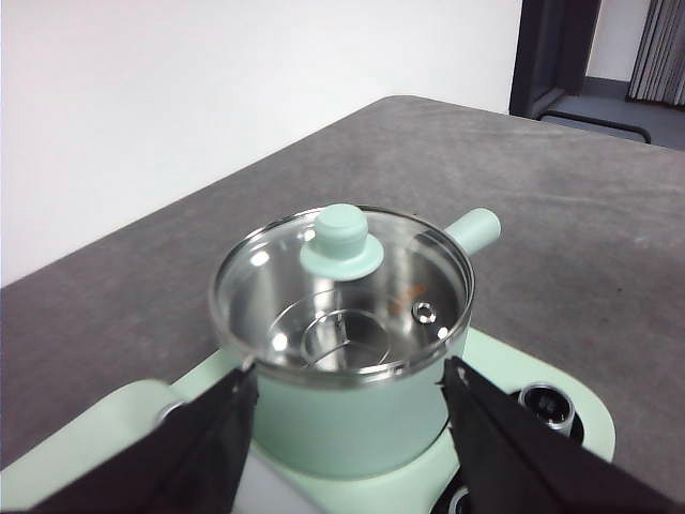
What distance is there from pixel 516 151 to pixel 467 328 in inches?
21.57

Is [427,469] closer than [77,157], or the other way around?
[427,469]

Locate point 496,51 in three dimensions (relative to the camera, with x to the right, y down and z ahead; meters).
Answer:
(0.381, -0.539, 1.281)

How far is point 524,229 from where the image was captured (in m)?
0.58

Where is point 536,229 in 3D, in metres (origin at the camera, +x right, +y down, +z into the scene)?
(0.222, -0.033, 0.581)

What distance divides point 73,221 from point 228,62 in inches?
11.42

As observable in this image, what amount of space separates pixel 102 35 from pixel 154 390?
423mm

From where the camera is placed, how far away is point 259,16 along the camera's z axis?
682 millimetres

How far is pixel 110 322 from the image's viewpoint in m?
0.48

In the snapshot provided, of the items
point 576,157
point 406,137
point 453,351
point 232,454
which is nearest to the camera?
point 232,454

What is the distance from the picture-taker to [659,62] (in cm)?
271.2

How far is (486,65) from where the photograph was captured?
4.146 ft

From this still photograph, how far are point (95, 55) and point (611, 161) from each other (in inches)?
26.97

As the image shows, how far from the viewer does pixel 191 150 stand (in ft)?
2.20

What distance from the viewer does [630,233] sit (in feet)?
1.85

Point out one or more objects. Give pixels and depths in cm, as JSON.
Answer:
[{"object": "steamer", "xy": [343, 411], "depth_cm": 24.7}]

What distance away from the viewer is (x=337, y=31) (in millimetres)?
810

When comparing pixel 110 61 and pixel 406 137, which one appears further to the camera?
pixel 406 137
